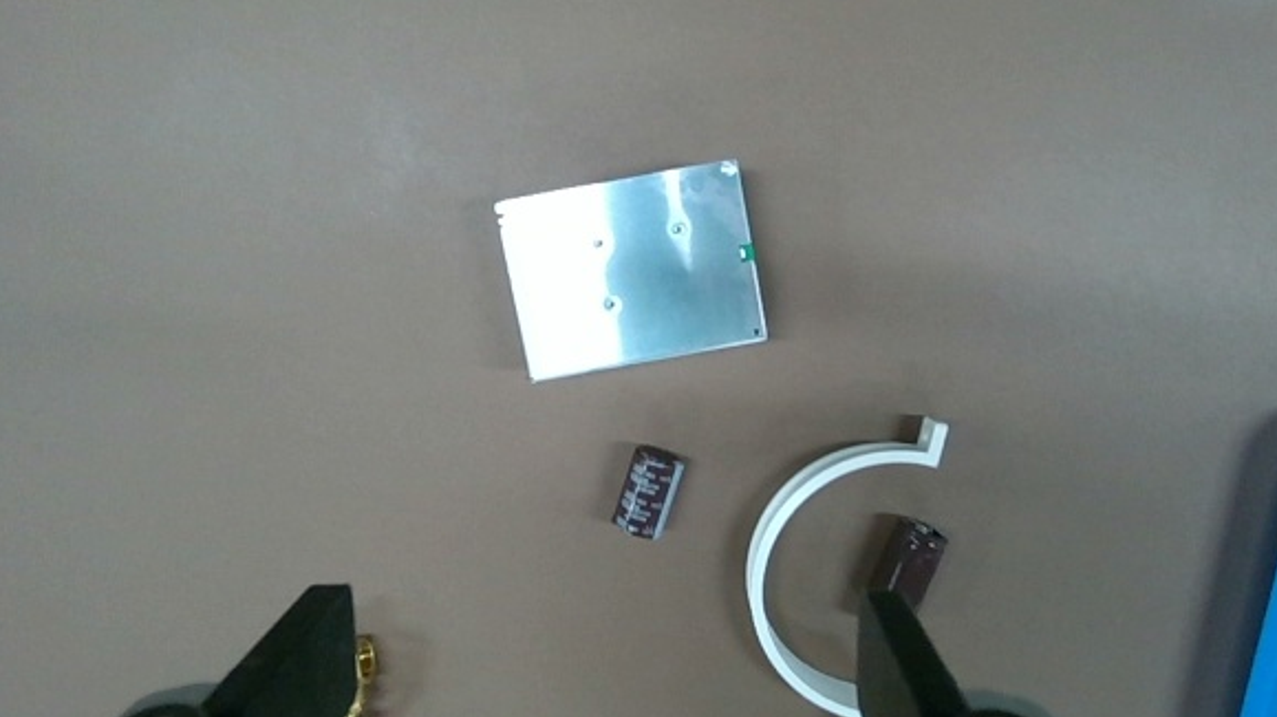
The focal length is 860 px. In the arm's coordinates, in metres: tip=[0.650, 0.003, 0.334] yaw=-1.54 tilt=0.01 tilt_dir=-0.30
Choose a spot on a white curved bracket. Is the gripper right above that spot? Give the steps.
White curved bracket: at (832, 693)
Going straight down, the gripper lands at: (640, 374)
Offset right in the picture ≈ 0.109 m
Offset up in the picture ≈ -0.192 m
Picture right, in the arm's axes = (cos(yaw), sin(yaw)) = (cos(-1.54), sin(-1.54)) = (0.031, -1.000)
Picture up, in the arm's axes = (-sin(yaw), cos(yaw)) = (1.000, 0.031)
Move = offset right × picture right + offset up × picture up = 0.109 × (0.031, -1.000) + (-0.192) × (1.000, 0.031) = (-0.189, -0.115) m
New position = tip + move = (0.650, 0.003) + (-0.189, -0.115) = (0.461, -0.112) m
Distance to move = √((-0.189)² + (-0.115)²) = 0.221 m
Lined up (within 0.02 m)? 0.221 ≥ 0.02, so no
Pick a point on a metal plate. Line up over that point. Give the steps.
Metal plate: at (636, 268)
Going straight down, the gripper lands at: (640, 374)
Offset right in the picture ≈ 0.000 m
Offset up in the picture ≈ 0.064 m
Picture right, in the arm's axes = (cos(yaw), sin(yaw)) = (cos(-1.54), sin(-1.54)) = (0.031, -1.000)
Picture up, in the arm's axes = (-sin(yaw), cos(yaw)) = (1.000, 0.031)
Move = offset right × picture right + offset up × picture up = 0.000 × (0.031, -1.000) + 0.064 × (1.000, 0.031) = (0.064, 0.002) m
New position = tip + move = (0.650, 0.003) + (0.064, 0.002) = (0.714, 0.005) m
Distance to move = √(0.064² + 0.002²) = 0.064 m
Lined up already (within 0.02 m)? 0.064 ≥ 0.02, so no
